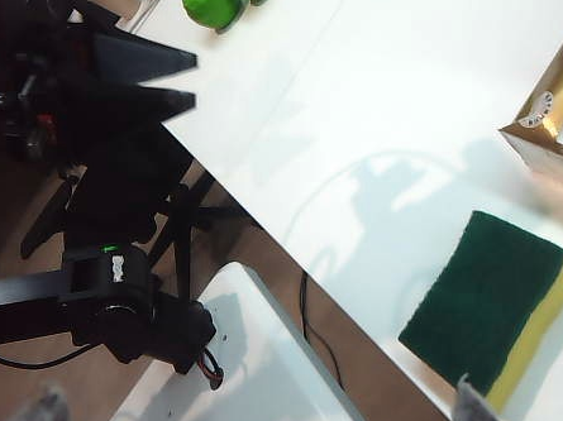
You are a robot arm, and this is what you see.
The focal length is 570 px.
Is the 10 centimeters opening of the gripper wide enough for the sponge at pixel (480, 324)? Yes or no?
Yes.
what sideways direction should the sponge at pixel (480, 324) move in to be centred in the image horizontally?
Left.
